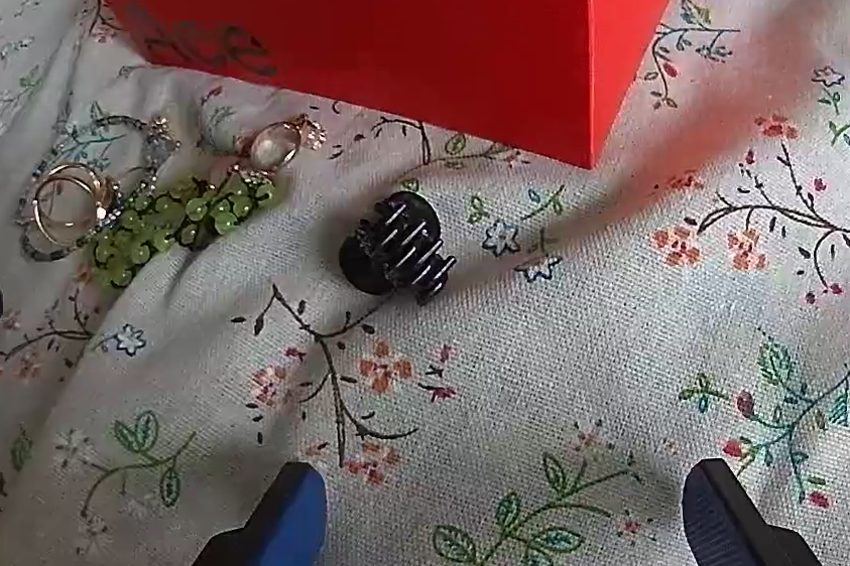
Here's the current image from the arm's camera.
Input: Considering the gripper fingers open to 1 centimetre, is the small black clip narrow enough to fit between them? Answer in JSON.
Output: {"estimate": false}
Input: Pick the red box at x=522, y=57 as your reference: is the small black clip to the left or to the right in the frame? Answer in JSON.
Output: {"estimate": "left"}
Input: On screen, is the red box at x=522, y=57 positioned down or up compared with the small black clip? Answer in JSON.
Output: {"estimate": "up"}
